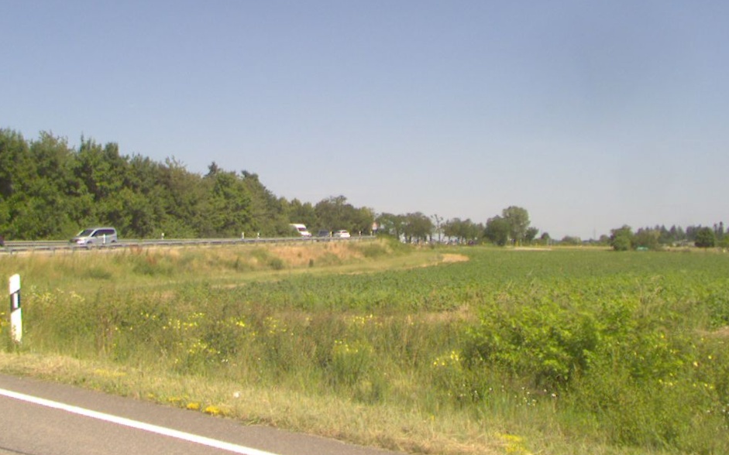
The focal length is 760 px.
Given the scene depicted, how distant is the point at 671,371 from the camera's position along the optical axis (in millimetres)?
8023

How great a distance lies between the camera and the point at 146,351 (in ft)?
33.7

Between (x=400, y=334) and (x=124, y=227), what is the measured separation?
2572 inches

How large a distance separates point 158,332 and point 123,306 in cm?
205

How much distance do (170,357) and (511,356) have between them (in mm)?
4861

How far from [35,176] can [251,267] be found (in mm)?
22091

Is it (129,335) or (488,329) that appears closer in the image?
(488,329)

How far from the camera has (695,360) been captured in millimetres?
9174

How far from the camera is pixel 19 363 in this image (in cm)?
848

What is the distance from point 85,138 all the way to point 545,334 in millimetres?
68327

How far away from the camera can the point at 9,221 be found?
58.5 m

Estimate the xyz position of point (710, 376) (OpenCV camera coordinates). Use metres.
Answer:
(3.47, 1.46, 8.27)

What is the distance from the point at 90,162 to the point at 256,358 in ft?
213

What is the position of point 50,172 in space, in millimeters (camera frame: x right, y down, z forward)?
(-28799, -4870, 66688)

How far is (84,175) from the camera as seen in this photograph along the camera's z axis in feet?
228

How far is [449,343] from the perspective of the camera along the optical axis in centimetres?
1081

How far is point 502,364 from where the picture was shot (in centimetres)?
942

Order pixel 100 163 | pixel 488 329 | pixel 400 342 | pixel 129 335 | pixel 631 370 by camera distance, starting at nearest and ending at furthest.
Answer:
pixel 631 370 < pixel 488 329 < pixel 400 342 < pixel 129 335 < pixel 100 163

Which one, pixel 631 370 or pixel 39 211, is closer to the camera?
pixel 631 370

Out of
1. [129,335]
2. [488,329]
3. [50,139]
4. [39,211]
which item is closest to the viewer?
[488,329]

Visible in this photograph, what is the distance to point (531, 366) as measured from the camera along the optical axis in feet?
28.2

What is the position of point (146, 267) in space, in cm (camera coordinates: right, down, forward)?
(-1392, 245, 4715)

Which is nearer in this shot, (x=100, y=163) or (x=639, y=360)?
(x=639, y=360)
